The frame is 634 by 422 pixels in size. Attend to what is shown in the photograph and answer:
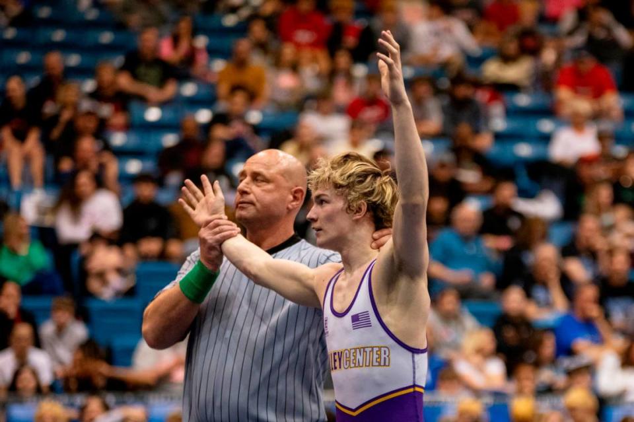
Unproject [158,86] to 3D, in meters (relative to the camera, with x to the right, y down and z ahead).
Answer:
(-2.05, -1.60, 13.87)

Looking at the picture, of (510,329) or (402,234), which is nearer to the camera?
(402,234)

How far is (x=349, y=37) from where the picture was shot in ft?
49.5

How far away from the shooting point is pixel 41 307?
10359 millimetres

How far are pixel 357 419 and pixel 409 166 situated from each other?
3.25 ft

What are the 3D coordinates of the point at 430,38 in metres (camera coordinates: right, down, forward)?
(1.62, -2.46, 15.37)

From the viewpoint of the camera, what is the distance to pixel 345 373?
4.01m

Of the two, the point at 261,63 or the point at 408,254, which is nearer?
the point at 408,254

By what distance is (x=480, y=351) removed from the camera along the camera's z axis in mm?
9453

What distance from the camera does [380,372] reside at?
12.8ft

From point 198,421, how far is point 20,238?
628 cm

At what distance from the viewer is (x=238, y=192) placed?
15.8 ft

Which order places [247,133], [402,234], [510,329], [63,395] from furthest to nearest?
[247,133]
[510,329]
[63,395]
[402,234]

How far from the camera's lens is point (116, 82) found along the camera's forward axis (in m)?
13.6

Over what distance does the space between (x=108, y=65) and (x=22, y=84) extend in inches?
43.1

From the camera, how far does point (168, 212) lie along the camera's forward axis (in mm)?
11070

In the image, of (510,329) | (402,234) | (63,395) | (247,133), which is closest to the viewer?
(402,234)

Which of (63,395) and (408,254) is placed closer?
(408,254)

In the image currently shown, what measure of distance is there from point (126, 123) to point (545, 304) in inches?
224

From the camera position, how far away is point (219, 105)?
536 inches

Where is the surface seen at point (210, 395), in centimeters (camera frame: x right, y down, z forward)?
(-45, 78, 457)

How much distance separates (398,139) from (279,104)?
10317 mm

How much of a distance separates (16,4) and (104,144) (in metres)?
4.65
